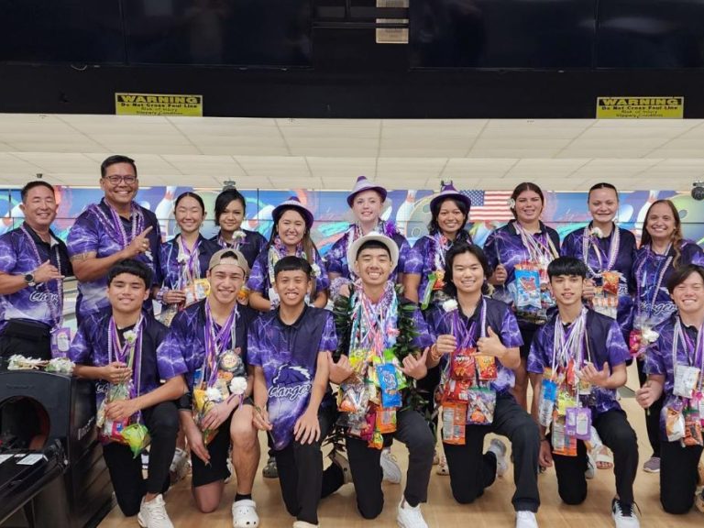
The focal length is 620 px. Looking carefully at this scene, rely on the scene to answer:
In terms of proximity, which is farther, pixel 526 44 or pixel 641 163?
pixel 641 163

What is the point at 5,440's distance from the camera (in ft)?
7.11

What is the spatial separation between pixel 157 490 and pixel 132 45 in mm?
1757

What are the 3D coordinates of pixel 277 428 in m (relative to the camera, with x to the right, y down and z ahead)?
(-0.27, 0.60, 2.25)

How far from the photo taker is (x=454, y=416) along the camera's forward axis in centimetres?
230

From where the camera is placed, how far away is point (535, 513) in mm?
2267

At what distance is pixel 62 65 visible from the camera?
8.93ft

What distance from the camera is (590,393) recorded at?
230 cm

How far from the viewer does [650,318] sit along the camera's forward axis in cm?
273

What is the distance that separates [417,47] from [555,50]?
22.8 inches

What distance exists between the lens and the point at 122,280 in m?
2.35

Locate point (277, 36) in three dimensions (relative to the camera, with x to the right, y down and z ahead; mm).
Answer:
(-306, -938, 2558)

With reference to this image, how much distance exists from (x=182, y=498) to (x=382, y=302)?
1.14 metres

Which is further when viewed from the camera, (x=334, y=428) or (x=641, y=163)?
(x=641, y=163)

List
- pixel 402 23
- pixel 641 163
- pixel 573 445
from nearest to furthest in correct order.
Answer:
pixel 573 445 < pixel 402 23 < pixel 641 163

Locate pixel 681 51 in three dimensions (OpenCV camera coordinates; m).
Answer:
(1.37, -0.88, 2.50)

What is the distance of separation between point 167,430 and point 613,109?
2.44 meters

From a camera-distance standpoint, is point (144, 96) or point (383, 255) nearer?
point (383, 255)

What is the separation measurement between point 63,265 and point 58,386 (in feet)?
2.57

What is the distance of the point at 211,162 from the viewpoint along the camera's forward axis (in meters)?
7.80

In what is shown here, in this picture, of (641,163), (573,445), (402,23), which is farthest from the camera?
(641,163)

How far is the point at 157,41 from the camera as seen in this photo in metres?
2.58

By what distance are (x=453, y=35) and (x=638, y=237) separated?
28.1 feet
